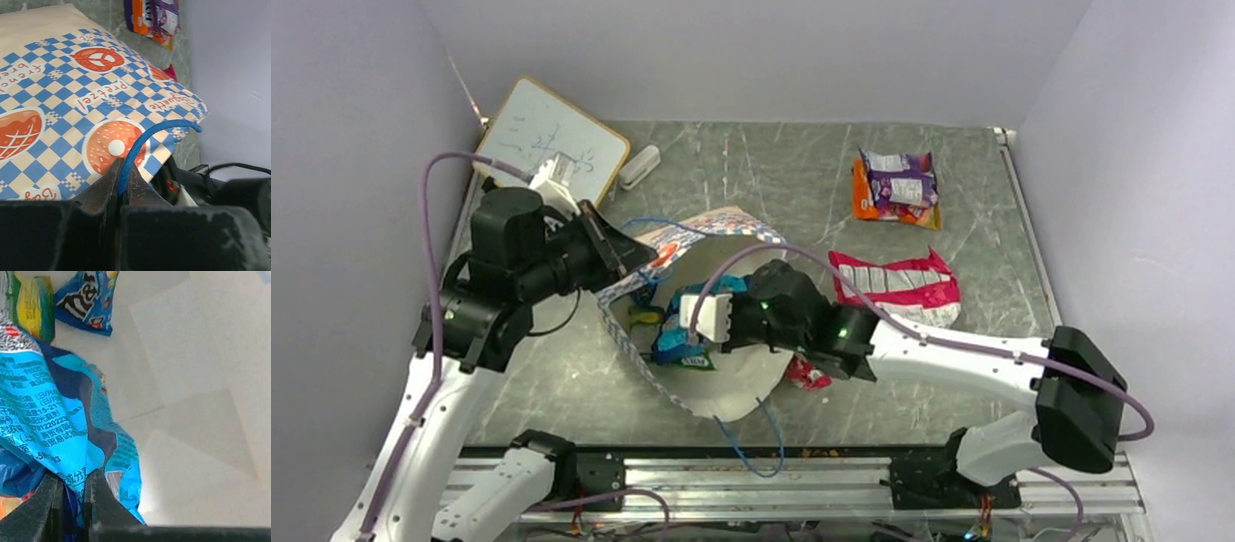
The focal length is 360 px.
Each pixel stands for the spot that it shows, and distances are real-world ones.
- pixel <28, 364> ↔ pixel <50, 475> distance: 4.3 centimeters
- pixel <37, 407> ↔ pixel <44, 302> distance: 18.0 centimeters
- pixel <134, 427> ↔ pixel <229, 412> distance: 9.5 centimeters
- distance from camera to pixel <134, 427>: 36.9 centimeters
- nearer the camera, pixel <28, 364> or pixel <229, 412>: pixel <28, 364>
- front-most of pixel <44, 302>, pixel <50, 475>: pixel <50, 475>
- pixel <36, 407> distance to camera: 12.8 centimeters
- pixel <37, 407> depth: 12.8 centimeters
